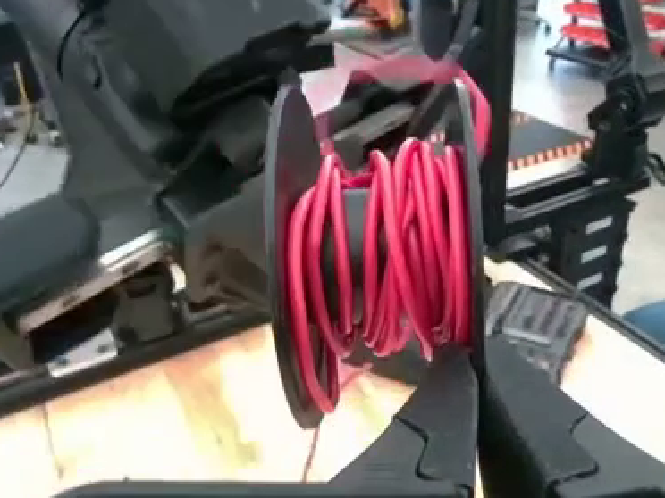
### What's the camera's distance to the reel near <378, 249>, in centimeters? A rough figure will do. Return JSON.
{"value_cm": 11}

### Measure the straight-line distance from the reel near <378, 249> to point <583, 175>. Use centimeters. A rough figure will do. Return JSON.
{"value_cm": 74}

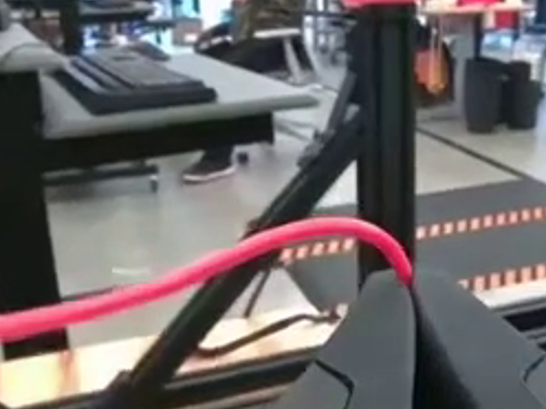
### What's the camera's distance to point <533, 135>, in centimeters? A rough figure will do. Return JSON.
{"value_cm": 423}

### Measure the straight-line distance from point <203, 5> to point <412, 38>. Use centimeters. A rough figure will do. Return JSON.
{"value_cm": 481}

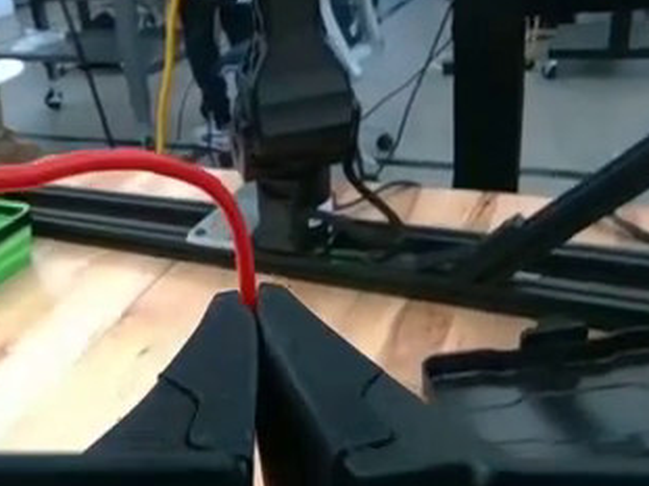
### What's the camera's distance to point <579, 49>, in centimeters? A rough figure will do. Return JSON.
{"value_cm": 349}

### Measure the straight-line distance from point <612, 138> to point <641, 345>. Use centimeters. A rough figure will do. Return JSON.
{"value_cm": 253}

